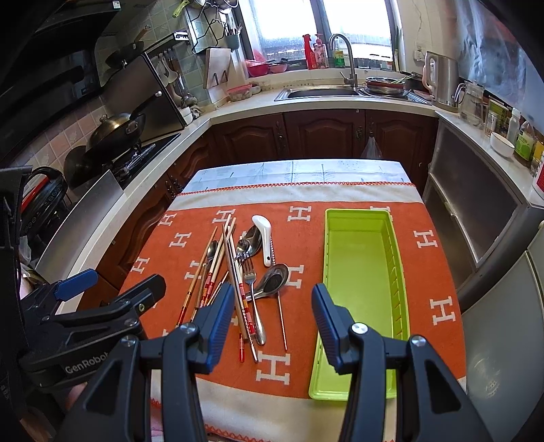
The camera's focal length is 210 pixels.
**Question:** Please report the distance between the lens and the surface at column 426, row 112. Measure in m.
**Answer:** The distance from the camera to the surface at column 426, row 112 is 0.62 m.

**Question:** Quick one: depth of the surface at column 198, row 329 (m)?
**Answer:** The range from the camera to the surface at column 198, row 329 is 0.08 m.

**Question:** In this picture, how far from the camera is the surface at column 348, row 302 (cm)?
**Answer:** The distance from the camera to the surface at column 348, row 302 is 28 cm.

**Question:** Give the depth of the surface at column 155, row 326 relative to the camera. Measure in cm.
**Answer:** The z-distance from the camera to the surface at column 155, row 326 is 31 cm.

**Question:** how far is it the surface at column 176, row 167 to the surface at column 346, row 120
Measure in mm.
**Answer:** As the crow flies, the surface at column 176, row 167 to the surface at column 346, row 120 is 730 mm.

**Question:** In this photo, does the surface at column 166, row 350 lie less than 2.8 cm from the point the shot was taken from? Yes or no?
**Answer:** no

